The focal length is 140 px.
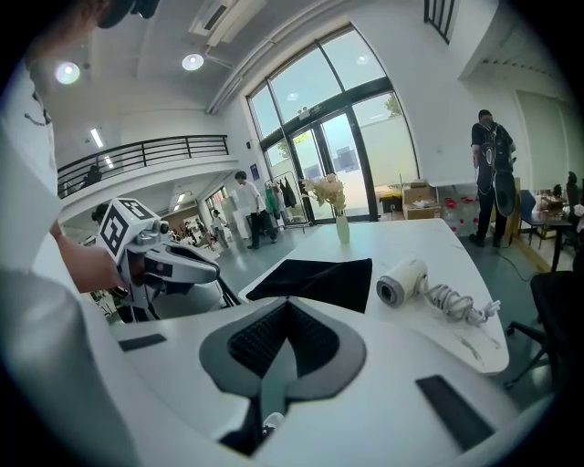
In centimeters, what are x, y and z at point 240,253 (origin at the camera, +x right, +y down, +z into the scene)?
(-121.6, 61.0, 328.3)

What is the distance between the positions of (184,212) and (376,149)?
638.4 cm

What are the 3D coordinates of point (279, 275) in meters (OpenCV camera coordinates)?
(-0.037, 0.175, 0.493)

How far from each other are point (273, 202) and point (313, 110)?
8.170 ft

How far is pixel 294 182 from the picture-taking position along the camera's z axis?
3591 millimetres

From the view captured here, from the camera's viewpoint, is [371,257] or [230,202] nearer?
[371,257]

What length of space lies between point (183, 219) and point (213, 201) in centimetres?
139.1

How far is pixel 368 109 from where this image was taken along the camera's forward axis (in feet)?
6.58

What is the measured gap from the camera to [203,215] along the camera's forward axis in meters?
4.90

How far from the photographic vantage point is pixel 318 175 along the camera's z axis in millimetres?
3215

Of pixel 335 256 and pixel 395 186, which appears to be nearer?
pixel 335 256

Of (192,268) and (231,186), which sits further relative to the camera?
(231,186)

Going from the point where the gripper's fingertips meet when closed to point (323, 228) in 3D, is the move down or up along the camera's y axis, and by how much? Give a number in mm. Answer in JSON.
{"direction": "up", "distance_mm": 53}

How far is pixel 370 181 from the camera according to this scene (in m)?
2.51

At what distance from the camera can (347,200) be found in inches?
119.34

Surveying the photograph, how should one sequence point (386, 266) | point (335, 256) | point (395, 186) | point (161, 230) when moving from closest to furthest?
1. point (161, 230)
2. point (386, 266)
3. point (335, 256)
4. point (395, 186)

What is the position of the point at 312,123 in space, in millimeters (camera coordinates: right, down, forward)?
(538, -2459, 2755)

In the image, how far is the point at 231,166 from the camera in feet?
12.85

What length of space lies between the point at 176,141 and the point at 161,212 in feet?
8.81

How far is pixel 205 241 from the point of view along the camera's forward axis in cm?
431.5

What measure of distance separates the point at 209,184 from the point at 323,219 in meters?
4.22

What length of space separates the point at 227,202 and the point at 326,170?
328.8 centimetres

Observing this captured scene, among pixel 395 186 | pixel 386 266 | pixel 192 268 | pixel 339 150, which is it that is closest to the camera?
pixel 192 268

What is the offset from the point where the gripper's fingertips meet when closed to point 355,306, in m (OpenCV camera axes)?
(0.157, 0.123, 0.166)

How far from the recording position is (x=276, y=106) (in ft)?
9.76

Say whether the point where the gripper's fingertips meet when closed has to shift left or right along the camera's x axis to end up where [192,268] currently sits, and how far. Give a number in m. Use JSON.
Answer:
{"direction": "left", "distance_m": 0.118}

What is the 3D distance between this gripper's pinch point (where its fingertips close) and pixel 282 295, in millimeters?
317
